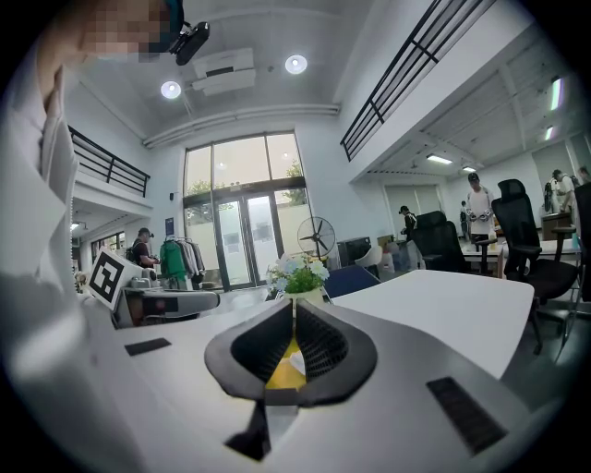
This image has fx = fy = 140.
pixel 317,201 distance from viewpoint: 346 cm
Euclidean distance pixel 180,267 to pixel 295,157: 395 cm
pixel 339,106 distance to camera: 329 cm
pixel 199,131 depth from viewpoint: 314 cm
